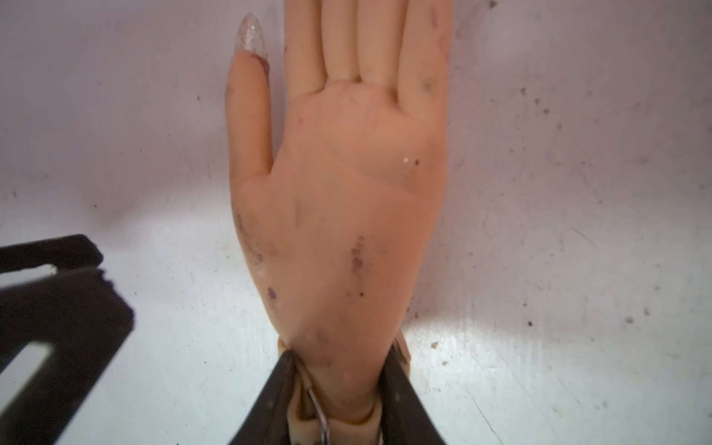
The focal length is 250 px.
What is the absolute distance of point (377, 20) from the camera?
78mm

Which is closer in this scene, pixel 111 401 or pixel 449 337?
pixel 449 337

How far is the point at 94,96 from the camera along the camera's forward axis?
0.488 ft

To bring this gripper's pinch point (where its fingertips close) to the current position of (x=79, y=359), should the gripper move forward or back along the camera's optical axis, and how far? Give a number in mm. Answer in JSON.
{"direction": "back", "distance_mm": 42}

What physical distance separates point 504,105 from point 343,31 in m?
0.069

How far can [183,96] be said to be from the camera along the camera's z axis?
134mm

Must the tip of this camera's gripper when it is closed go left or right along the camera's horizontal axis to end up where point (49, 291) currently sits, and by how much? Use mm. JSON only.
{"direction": "left", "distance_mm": 61}

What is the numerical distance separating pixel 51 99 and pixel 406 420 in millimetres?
253

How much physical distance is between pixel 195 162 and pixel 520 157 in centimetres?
15.9

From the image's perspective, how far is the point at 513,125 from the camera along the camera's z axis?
0.101 m

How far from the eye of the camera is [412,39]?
0.075m

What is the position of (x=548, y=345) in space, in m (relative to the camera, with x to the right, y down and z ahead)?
(0.090, 0.051, 0.110)

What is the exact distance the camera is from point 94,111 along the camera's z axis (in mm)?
150

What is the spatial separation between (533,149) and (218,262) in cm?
16.4

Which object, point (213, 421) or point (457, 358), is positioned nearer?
point (457, 358)

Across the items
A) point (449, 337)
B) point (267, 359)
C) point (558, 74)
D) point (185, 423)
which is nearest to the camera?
point (558, 74)

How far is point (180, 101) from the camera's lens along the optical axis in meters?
0.135

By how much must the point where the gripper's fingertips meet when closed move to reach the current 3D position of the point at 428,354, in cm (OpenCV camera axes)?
(4.1, 1.1, 2.9)

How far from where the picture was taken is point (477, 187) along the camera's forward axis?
4.21 inches

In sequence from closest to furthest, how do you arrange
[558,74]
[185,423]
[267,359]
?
[558,74] < [267,359] < [185,423]

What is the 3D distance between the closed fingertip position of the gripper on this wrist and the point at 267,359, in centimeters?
7.4

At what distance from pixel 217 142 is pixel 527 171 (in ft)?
0.485

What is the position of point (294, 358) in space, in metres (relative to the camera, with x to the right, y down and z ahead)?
(-0.017, 0.044, 0.087)

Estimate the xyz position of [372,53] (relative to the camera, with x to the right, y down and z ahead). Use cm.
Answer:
(0.9, -5.0, 7.9)

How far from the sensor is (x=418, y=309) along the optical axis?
12.2 cm

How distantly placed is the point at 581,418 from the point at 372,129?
15.0 cm
